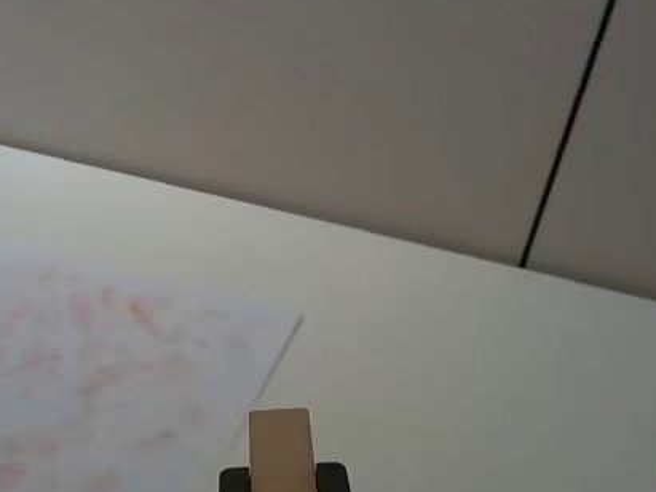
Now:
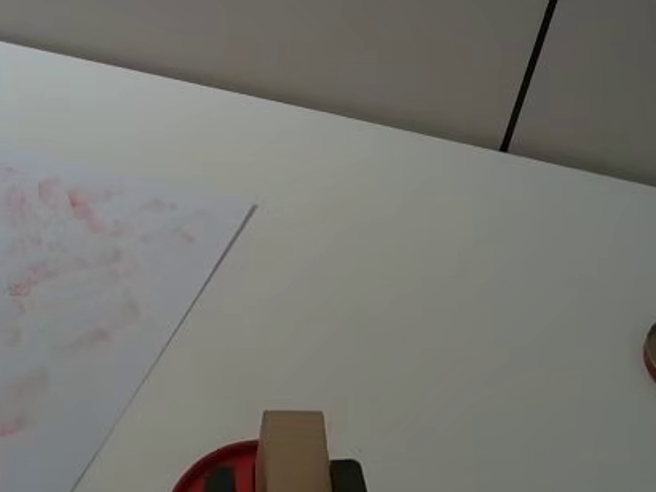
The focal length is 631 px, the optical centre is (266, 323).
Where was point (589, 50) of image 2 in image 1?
[600, 181]
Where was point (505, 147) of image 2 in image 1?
[523, 264]
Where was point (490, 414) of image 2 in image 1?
out of view
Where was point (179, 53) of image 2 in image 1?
[224, 172]
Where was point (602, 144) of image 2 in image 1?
[614, 262]
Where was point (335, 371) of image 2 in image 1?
[387, 474]
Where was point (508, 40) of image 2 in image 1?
[526, 171]
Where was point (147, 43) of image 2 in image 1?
[194, 163]
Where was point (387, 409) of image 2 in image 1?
out of view
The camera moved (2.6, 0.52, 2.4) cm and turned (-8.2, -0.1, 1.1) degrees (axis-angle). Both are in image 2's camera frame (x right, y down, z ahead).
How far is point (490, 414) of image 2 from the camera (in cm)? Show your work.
In image 1: out of view, so can't triangulate
Depth ≈ 24.8 cm
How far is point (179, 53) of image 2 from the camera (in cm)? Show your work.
In image 1: (224, 172)
Lens distortion: small
With the camera's turn undone = (224, 172) rotated by (8.2, 0.1, -1.1) degrees = (219, 73)
Shift in x = 219 - 179 = 40 px
Pixels from centre = 219 - 266 = -47 px
Depth = (focal length × move right - pixels from centre × move ahead) / shift = (631 × 2.6 - (-47) × 2.4) / 40 = (1640.6 - (-112.8)) / 40 = 1753.4 / 40 = 43.8 cm
